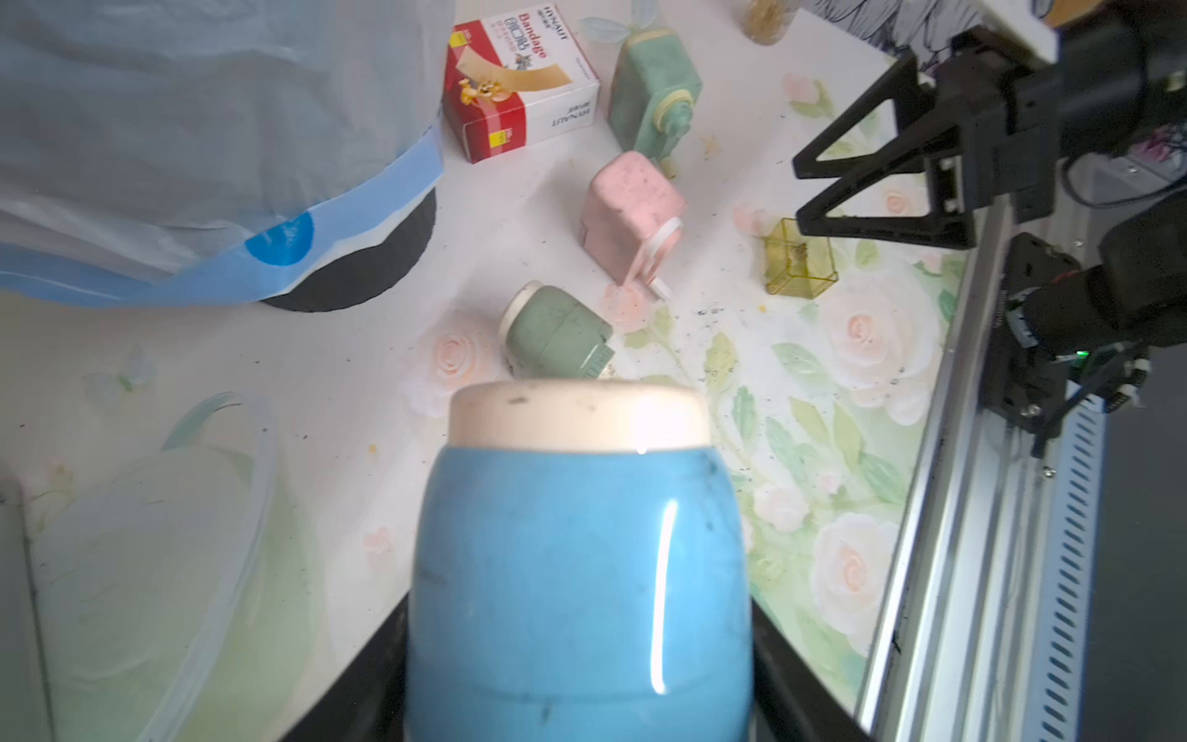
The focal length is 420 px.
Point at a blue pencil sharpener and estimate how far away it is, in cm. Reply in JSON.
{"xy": [577, 565], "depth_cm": 5.7}
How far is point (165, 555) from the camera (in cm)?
28.0
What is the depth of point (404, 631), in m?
0.073
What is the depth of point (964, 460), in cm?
36.2
